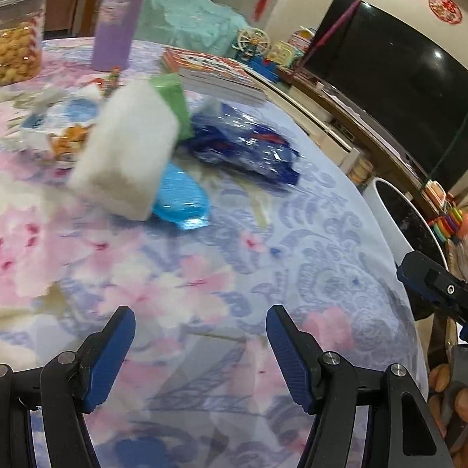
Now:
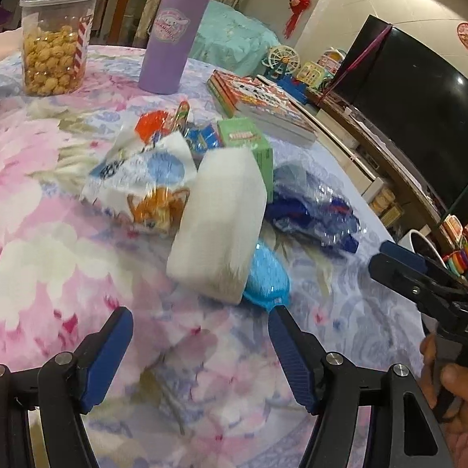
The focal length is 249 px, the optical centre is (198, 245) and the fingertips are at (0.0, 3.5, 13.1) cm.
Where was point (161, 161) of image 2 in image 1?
[78, 106]
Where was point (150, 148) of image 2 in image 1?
[69, 97]
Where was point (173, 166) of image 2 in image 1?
[89, 109]
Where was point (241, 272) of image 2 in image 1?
[141, 183]
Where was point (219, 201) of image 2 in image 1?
[112, 120]
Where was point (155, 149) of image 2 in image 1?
[73, 96]
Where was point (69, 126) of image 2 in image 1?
[22, 104]
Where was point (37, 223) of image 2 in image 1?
out of view
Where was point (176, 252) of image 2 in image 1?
[75, 167]
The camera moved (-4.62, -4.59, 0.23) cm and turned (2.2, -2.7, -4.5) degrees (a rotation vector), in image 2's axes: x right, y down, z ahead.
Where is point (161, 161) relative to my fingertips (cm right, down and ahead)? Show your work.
Same point in image 1: (78, 106)
Lens distortion: too large to triangulate
Depth ≈ 14.0 cm
Right of the camera ≈ -2.2 cm
Down from the camera ≈ -5.0 cm
From the fingertips = (right, down, depth) - fingertips = (-2.2, -5.0, 14.0) - (0.0, 3.5, 13.1) = (-2.2, -8.5, 0.9) cm
Between the fingers? no
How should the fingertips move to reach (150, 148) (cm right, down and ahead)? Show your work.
Same point in image 1: (69, 97)
Lens distortion: too large to triangulate
Depth ≈ 13.9 cm
Right of the camera ≈ -2.9 cm
Down from the camera ≈ -5.8 cm
From the fingertips = (right, down, depth) - fingertips = (-2.9, -5.8, 13.9) - (0.0, 3.5, 13.1) = (-2.9, -9.3, 0.8) cm
Between the fingers? no
